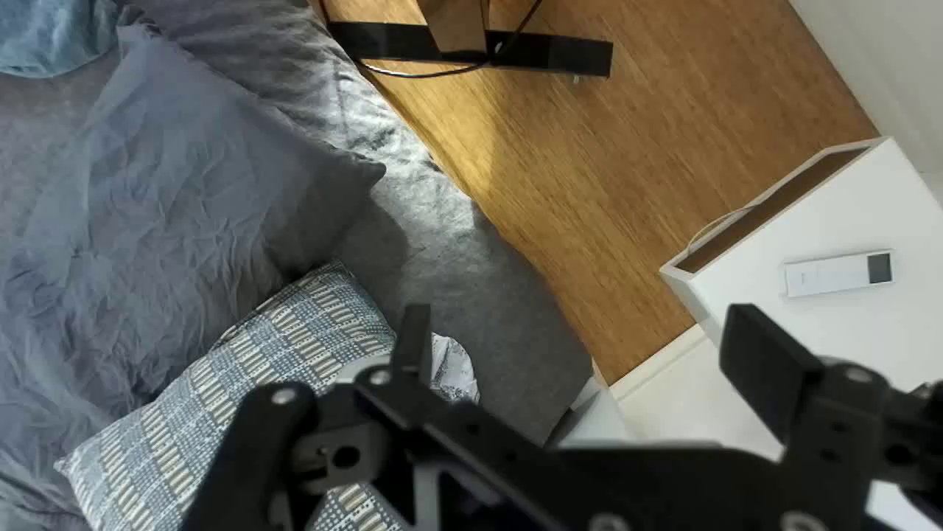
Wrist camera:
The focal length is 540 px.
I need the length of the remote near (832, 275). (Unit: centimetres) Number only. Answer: 12.7
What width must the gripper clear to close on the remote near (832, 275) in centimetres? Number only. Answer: 4.5
